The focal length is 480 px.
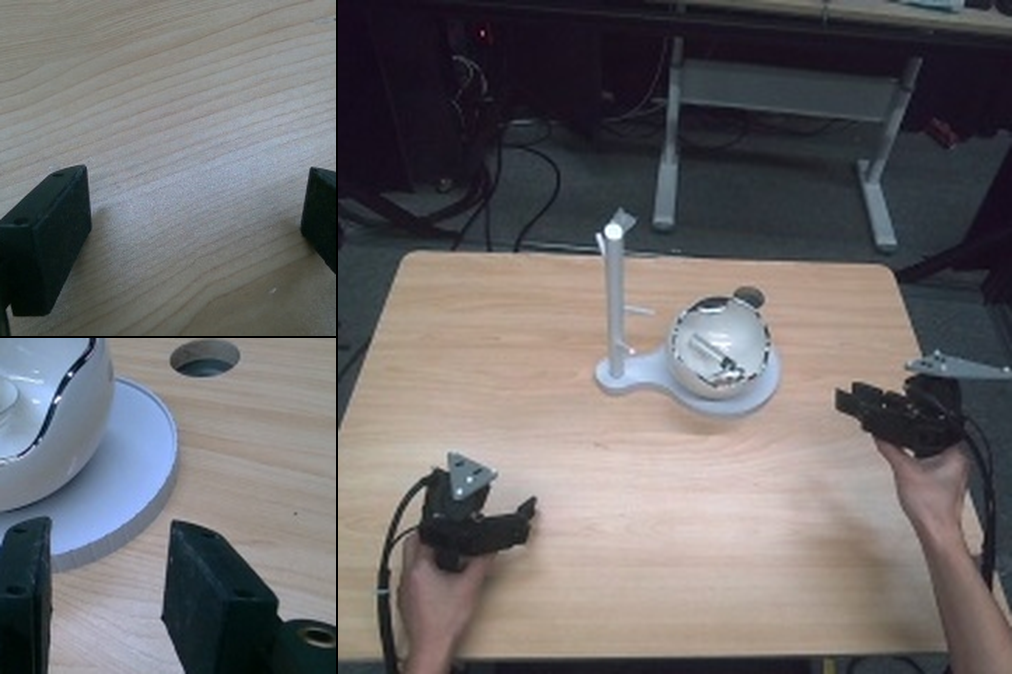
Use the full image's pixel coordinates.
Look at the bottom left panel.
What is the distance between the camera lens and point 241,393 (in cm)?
33.9

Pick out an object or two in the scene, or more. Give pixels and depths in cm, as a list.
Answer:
- tabletop (203, 356): 39.5 cm

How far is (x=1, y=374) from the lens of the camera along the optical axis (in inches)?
11.16

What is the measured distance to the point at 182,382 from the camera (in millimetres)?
351

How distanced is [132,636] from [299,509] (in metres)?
0.11

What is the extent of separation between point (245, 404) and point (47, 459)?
16.2 cm

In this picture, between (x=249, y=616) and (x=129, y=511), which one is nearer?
(x=249, y=616)

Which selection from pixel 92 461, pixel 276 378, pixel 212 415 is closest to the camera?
pixel 92 461

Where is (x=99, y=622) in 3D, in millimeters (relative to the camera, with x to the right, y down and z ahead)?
(-33, 57, 226)

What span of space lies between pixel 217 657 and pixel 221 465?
22.1 cm

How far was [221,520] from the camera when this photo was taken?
0.873 ft

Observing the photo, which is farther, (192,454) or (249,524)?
(192,454)

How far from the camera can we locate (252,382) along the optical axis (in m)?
0.34

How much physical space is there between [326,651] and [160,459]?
0.708 feet

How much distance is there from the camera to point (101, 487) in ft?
0.88

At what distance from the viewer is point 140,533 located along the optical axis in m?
0.26

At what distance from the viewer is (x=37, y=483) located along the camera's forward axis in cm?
22.1

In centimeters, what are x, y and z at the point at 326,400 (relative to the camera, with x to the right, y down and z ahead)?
(9.6, -6.5, 32.8)
